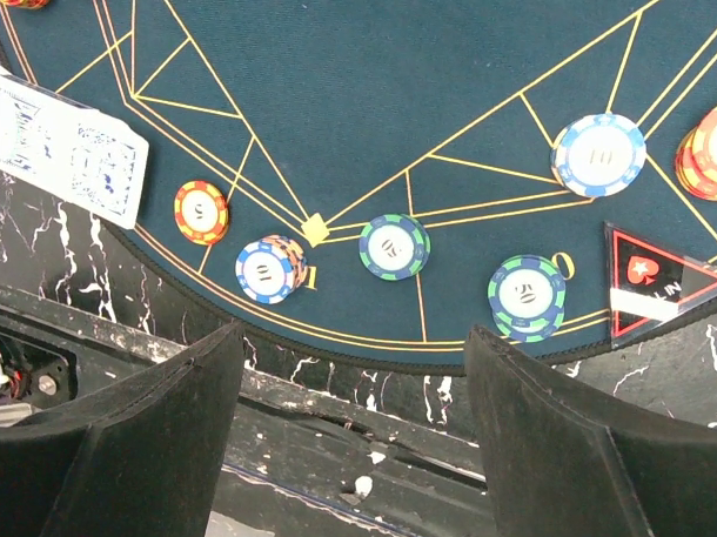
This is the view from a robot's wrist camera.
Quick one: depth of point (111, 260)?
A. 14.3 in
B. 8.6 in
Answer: A
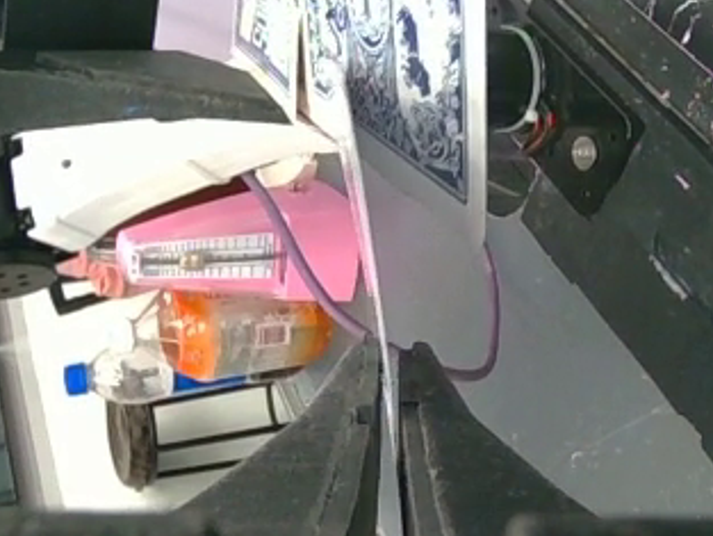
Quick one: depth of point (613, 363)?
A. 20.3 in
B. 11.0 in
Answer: A
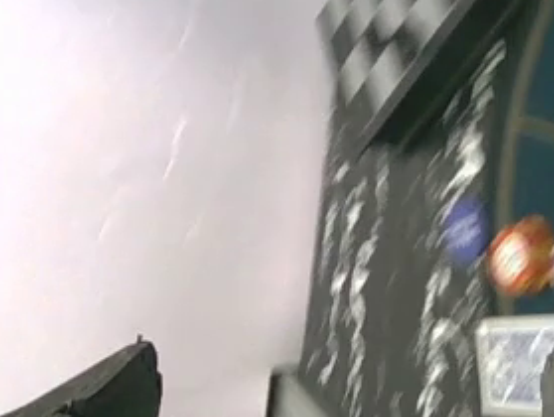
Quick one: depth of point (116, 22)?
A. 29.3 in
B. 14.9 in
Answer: A
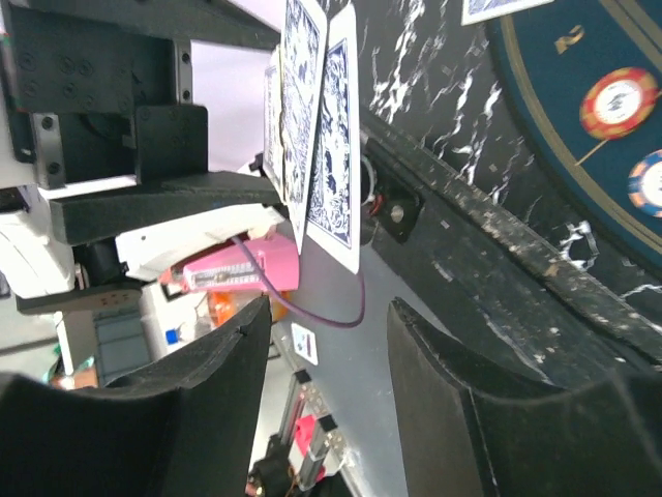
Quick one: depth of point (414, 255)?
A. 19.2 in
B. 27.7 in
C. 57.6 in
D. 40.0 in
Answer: A
